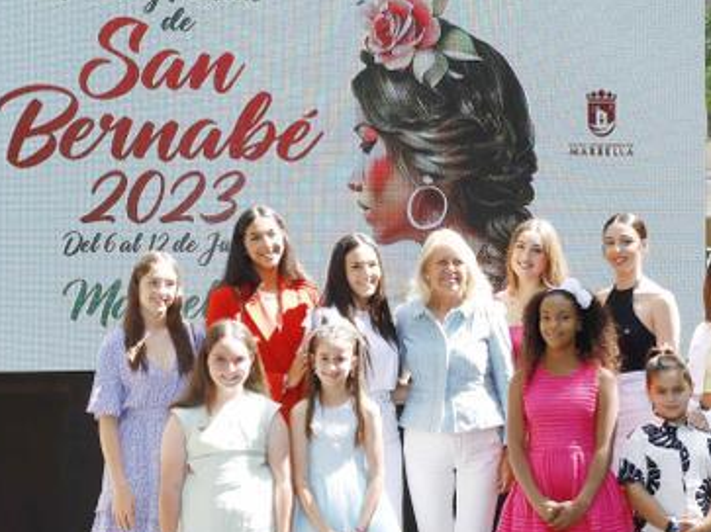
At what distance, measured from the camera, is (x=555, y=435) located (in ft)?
13.4

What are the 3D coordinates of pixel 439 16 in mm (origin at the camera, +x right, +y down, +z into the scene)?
(395, -1166, 5777)

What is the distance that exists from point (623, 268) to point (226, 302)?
1492mm

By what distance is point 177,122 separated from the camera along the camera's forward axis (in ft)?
18.5

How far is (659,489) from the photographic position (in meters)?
3.99

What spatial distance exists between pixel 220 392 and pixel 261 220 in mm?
740

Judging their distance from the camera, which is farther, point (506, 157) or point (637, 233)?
point (506, 157)

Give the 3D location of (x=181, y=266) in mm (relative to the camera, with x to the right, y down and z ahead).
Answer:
(-782, 4, 5662)

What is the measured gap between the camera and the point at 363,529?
13.4ft

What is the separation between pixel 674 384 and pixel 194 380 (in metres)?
1.54

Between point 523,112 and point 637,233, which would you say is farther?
point 523,112

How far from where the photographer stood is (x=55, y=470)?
19.0 feet

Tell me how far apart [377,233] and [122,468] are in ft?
6.20

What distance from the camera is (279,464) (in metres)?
3.98

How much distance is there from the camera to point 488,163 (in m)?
5.85

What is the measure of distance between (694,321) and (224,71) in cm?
253

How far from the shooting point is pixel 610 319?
13.7 feet

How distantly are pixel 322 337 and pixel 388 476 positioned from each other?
26.9 inches

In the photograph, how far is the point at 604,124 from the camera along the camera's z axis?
590 cm

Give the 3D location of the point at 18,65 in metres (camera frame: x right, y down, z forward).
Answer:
(-1.47, -0.88, 5.53)

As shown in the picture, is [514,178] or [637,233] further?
[514,178]
